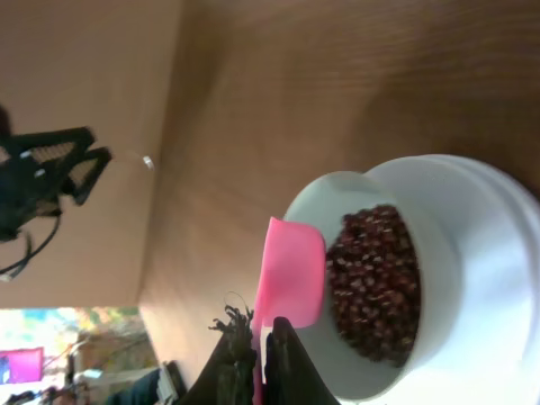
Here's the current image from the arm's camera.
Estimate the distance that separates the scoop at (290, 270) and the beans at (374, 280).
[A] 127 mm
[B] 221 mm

[A]

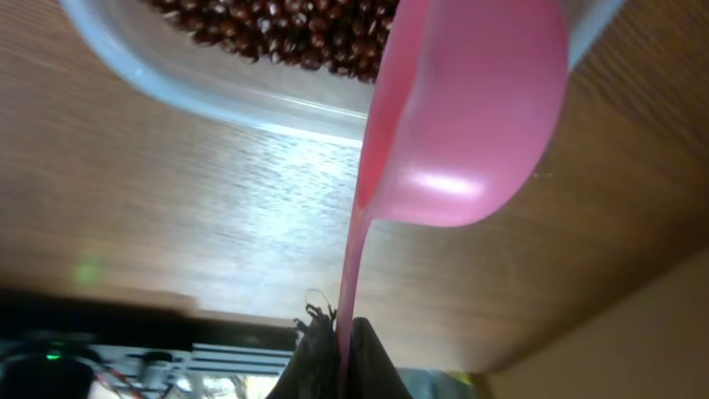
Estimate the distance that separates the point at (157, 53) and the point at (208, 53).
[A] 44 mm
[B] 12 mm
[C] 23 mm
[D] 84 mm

[C]

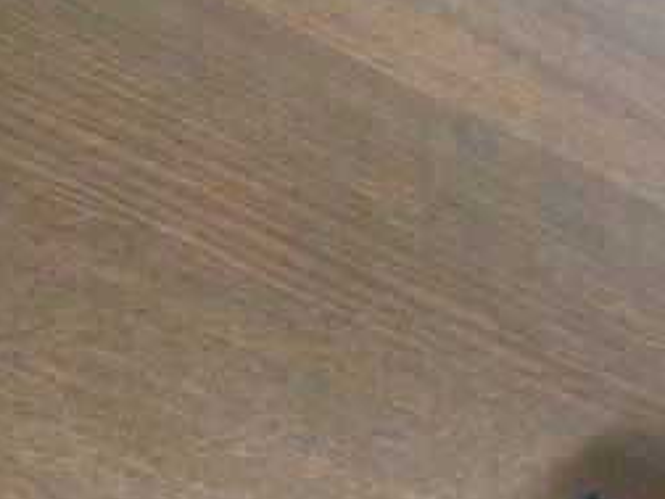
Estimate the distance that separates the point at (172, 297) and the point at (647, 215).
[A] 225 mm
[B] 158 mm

[A]

